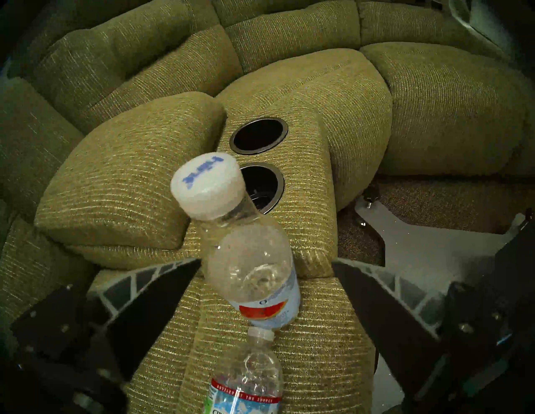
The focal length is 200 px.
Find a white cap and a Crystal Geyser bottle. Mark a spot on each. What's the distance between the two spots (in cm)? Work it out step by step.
White cap: pixel (209, 184), depth ~ 8.8 cm
Crystal Geyser bottle: pixel (246, 384), depth ~ 15.1 cm
Difference in the image plane ~ 16.1 cm
Depth difference = 15.1 - 8.8 = 6.3 cm
Total distance = sqrt(difference in the image plane**2 + depth difference**2) = sqrt(16.1**2 + 6.3**2) = 17.3 cm
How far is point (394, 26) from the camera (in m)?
0.721
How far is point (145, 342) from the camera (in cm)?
6.9
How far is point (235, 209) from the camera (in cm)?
10.2
